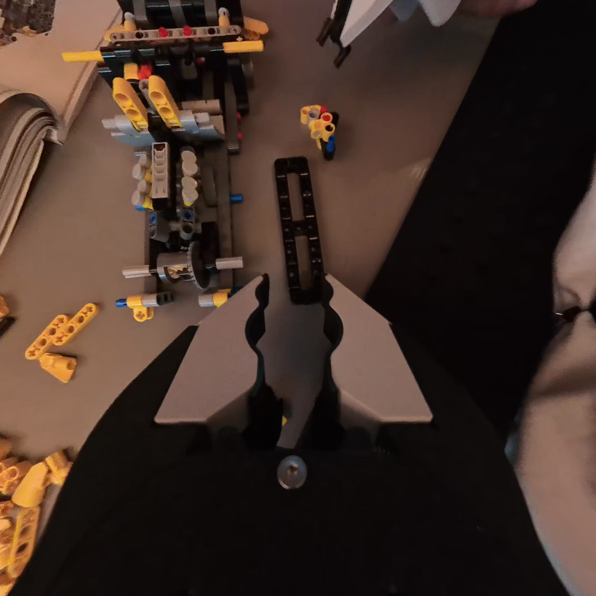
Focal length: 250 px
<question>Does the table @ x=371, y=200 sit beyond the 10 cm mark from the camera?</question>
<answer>yes</answer>
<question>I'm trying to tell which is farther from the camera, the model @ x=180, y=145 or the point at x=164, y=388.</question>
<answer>model @ x=180, y=145</answer>
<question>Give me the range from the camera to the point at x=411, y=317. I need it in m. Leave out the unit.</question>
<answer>0.144</answer>
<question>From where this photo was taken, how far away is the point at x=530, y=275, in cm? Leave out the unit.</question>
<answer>14.9</answer>
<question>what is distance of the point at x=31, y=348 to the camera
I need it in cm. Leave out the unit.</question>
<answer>15.1</answer>
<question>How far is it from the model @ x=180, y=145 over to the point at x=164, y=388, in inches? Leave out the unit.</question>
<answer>5.7</answer>
